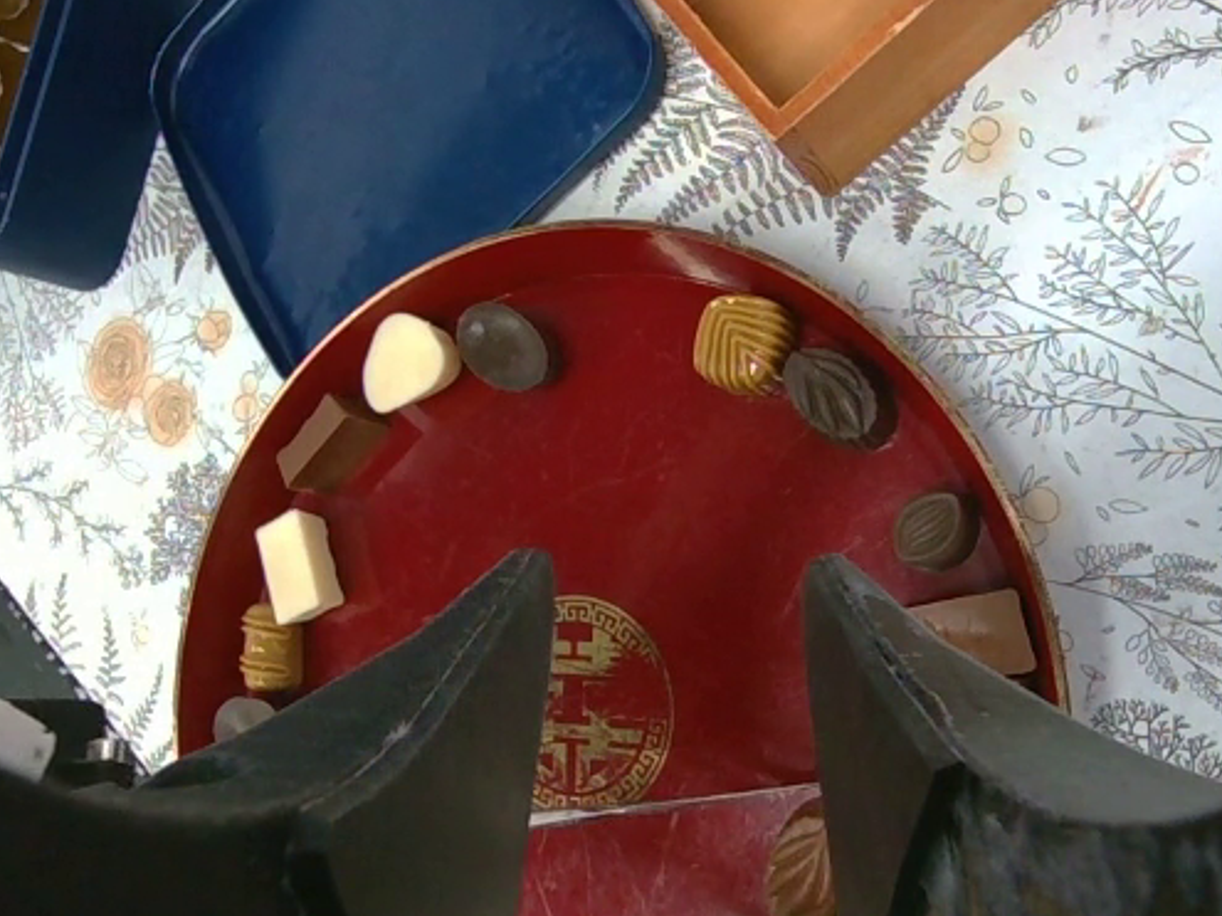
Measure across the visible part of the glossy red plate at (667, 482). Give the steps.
Physical size ≈ 17.8 cm
Edge pixels: (622, 225), (622, 803)
Size in pixels = 803 - 225 = 578 px
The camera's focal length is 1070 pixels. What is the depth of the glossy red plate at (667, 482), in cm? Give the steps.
Distance from the camera = focal length × physical size / size in pixels = 1070 × 17.8 / 578 = 33.0 cm
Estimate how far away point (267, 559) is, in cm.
37.7
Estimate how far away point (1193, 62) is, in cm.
28.5
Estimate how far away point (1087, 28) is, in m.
0.298
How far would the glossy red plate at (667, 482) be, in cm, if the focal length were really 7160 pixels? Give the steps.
Distance from the camera = focal length × physical size / size in pixels = 7160 × 17.8 / 578 = 220.5 cm
